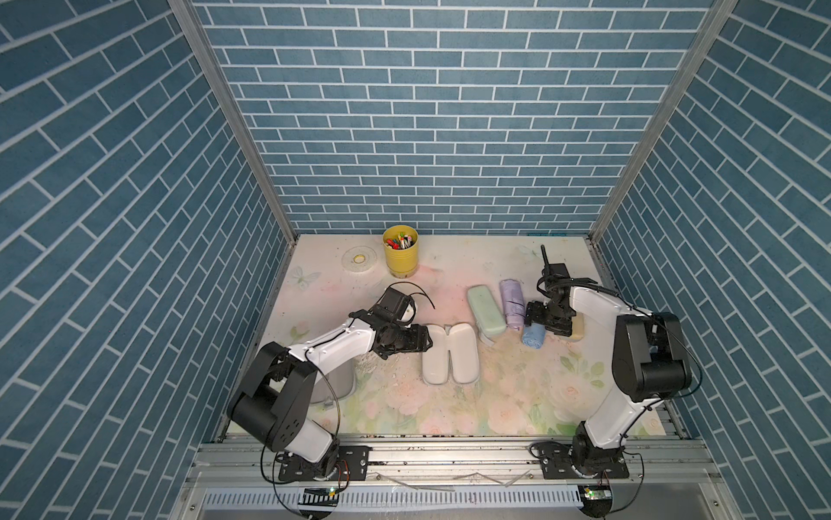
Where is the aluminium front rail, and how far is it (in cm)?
(399, 463), 76.6 cm
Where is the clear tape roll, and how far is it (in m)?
(360, 258), 1.158 m
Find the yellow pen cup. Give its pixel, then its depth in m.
(401, 241), 1.015 m
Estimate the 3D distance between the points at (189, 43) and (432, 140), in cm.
62.6
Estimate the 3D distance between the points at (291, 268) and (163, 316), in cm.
48.2
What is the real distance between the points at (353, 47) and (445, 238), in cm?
66.9
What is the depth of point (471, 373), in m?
0.88
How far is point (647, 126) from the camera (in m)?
0.94
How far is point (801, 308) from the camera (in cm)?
57.2
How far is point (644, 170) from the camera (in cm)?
100.2
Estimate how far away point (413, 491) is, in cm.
72.1
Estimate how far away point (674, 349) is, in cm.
50.3
